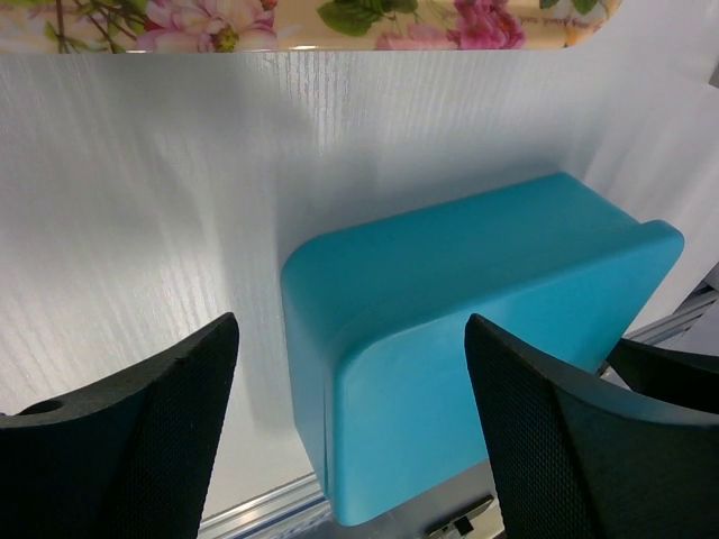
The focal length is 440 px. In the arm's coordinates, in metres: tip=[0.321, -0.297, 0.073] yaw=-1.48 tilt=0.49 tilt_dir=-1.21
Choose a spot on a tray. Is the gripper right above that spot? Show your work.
Tray: at (34, 25)
Going straight down, the gripper lands at: (289, 233)
Offset right in the picture ~ -0.057 m
Offset up in the picture ~ 0.089 m
Picture right, in the arm's axes = (cos(yaw), sin(yaw)) = (cos(-1.48), sin(-1.48)) = (0.091, -0.996)
Picture up, in the arm's axes = (-sin(yaw), cos(yaw)) = (0.996, 0.091)
Move = offset right * picture right + offset up * picture up = -0.057 * (0.091, -0.996) + 0.089 * (0.996, 0.091) = (0.083, 0.065) m
Target = tip + move = (0.321, -0.297) + (0.083, 0.065) = (0.404, -0.232) m
Length of the move = sqrt(0.083**2 + 0.065**2) = 0.105 m
Lined up (within 0.02 m)? 0.105 >= 0.02, so no
